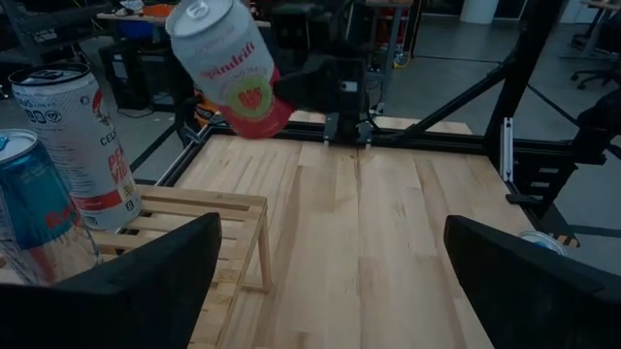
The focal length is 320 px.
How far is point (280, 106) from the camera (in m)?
0.290
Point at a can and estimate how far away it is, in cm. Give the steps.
Position in the image: (230, 68)
Edges: (194, 83), (267, 48)
Span in pixels = √((267 − 194)² + (83 − 48)²) = 81 px
Actual span ≈ 6.6 cm
Depth = focal length × actual span ÷ span in pixels = 320 × 6.6 ÷ 81 = 26.1 cm
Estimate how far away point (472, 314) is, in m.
0.447
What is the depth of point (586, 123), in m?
0.760
